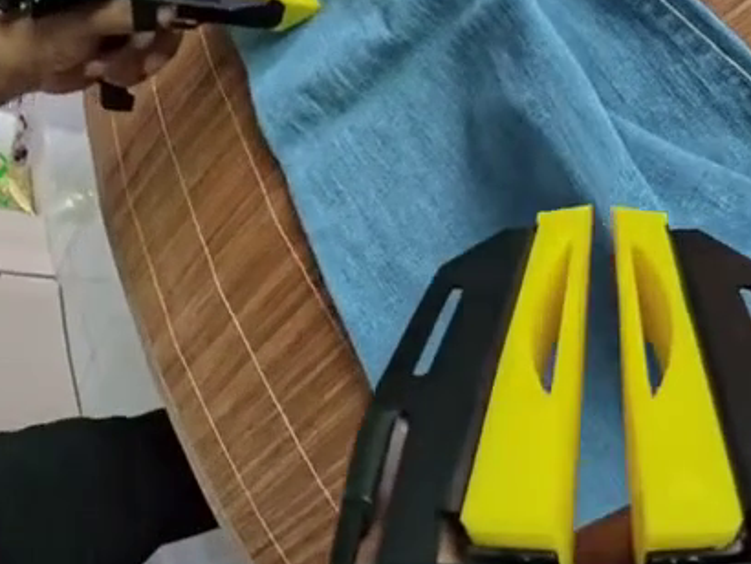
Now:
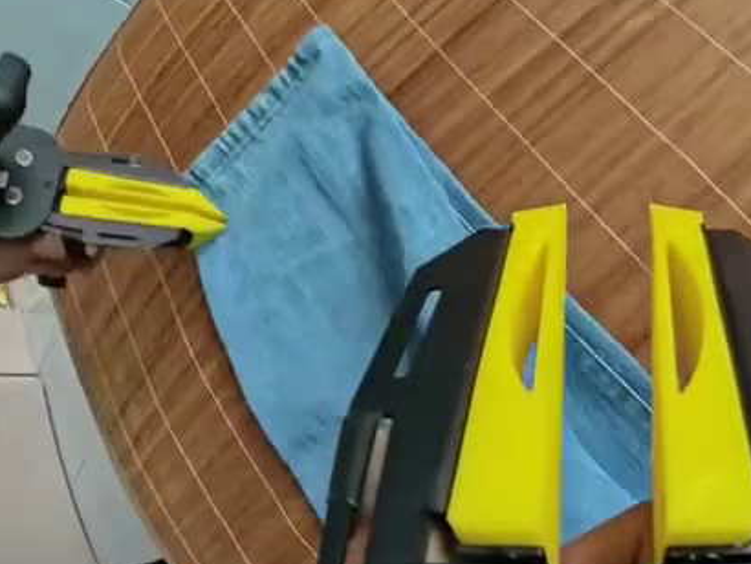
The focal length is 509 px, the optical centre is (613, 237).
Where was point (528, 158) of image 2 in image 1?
out of view
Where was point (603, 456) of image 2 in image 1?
[629, 65]
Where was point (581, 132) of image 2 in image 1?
out of view
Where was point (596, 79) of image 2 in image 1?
out of view
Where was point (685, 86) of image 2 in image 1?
out of view
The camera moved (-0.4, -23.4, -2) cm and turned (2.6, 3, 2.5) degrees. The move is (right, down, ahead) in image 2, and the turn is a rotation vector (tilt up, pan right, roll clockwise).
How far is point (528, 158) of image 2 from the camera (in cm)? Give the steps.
In image 1: out of view, so can't triangulate
Estimated depth ≈ 36.2 cm
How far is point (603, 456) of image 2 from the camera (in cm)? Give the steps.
In image 1: (629, 65)
Lens distortion: too large to triangulate
Estimated depth ≈ 31.9 cm
